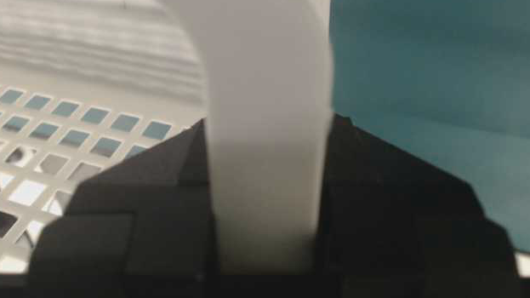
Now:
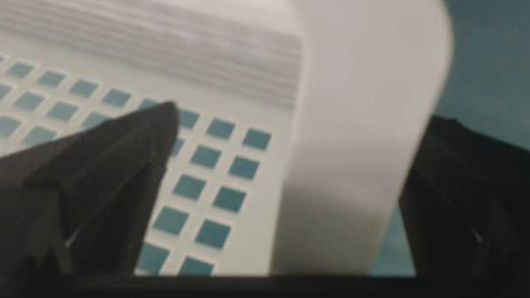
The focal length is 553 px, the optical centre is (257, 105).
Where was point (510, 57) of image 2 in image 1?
out of view
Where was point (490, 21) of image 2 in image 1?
out of view
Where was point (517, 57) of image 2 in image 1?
out of view
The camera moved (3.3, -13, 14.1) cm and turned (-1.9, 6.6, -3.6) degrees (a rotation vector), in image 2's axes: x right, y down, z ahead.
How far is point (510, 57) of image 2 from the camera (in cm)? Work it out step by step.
In image 1: out of view, so can't triangulate
Depth ≈ 18.6 cm
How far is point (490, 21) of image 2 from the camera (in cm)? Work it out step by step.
In image 1: out of view, so can't triangulate
Depth ≈ 18.1 cm
